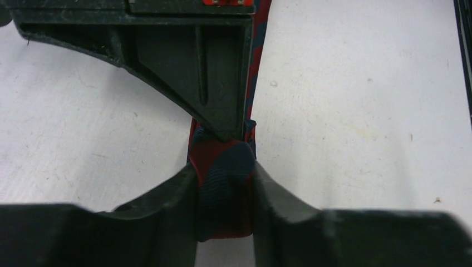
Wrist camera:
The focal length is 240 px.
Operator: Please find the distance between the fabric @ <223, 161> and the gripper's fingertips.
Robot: 2.4 centimetres
